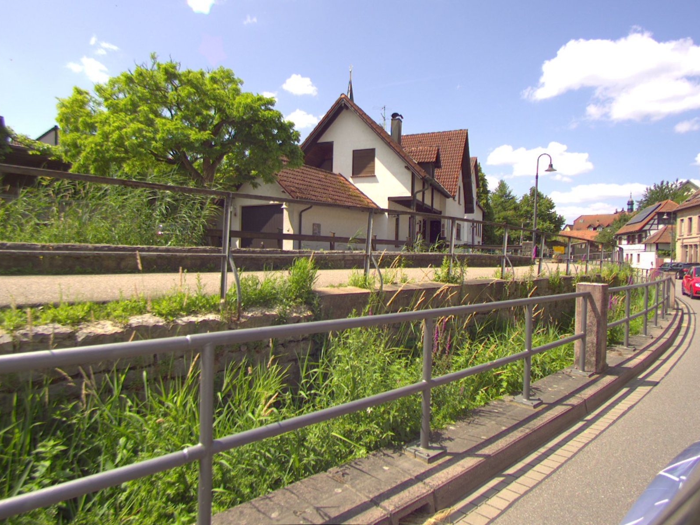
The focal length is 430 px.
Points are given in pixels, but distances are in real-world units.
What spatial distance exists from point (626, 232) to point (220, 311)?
255 ft

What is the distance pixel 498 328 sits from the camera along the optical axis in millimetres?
7613

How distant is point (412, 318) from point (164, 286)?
314cm

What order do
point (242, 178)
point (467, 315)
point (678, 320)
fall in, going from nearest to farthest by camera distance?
point (467, 315), point (678, 320), point (242, 178)

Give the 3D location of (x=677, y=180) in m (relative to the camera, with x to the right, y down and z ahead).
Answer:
(53.99, -13.05, 75.13)

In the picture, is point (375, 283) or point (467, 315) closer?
point (375, 283)

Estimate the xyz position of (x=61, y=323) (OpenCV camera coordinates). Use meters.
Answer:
(-2.10, 0.42, 3.05)

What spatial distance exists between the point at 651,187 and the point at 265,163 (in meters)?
84.0

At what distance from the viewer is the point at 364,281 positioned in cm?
544

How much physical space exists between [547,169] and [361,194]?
334 inches

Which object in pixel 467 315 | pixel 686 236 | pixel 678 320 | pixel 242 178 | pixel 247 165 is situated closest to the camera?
pixel 467 315

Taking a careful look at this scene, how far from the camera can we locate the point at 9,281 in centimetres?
427

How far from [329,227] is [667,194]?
2989 inches

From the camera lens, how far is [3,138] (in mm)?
13050

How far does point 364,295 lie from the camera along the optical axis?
16.6ft

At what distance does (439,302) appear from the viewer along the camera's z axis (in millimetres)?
6298

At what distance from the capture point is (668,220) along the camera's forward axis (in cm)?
5932

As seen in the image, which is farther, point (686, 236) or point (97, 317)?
point (686, 236)

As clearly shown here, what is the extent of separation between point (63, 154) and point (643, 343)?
13.8 m

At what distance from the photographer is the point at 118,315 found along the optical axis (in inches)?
133

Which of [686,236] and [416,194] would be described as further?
[686,236]

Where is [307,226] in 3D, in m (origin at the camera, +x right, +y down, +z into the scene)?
(-1.70, -1.36, 17.18)

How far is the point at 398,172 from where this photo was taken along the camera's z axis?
823 inches
